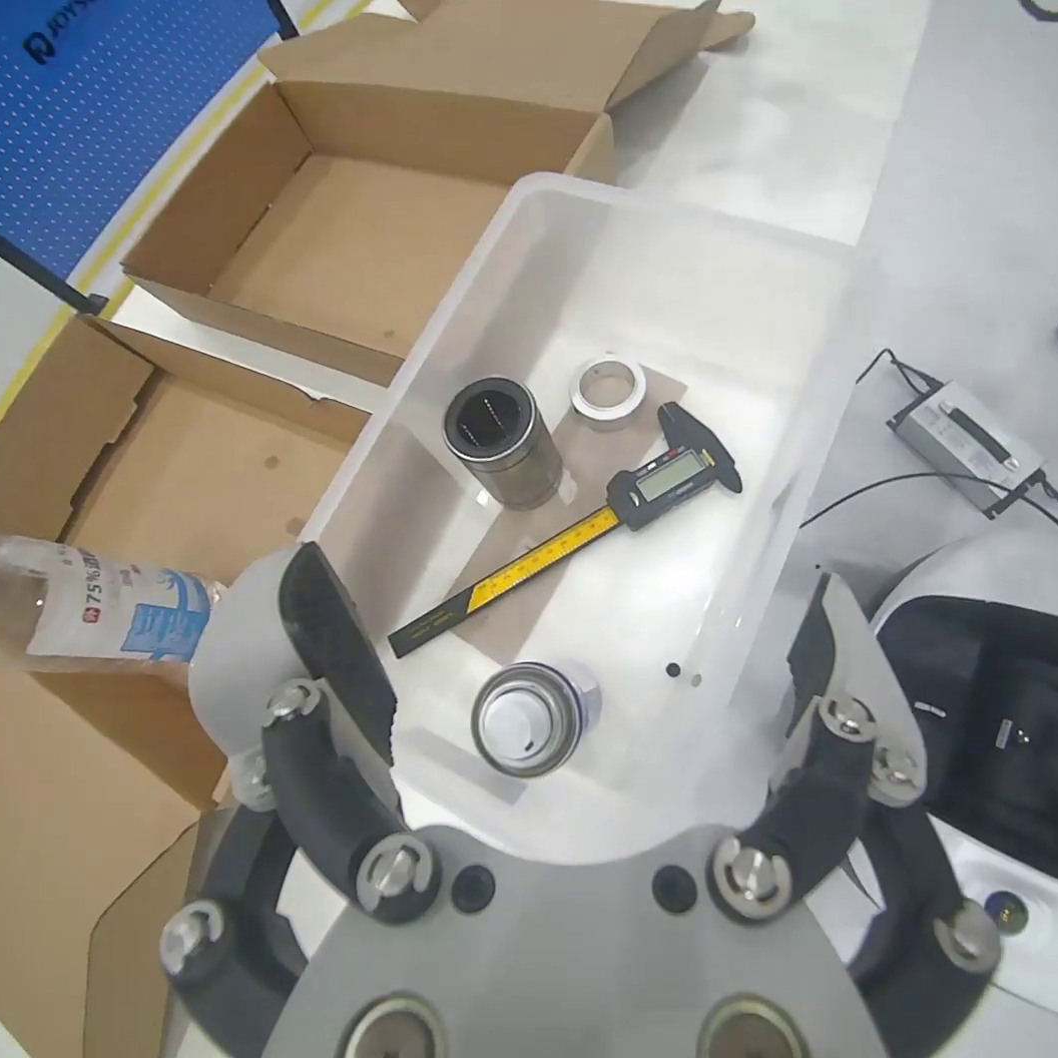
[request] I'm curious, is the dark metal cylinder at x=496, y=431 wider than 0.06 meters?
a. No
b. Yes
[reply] a
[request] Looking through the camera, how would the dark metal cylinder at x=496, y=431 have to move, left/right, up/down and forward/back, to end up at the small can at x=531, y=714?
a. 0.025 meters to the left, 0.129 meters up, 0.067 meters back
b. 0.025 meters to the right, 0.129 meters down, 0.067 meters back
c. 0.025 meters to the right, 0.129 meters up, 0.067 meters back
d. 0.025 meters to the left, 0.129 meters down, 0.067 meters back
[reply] b
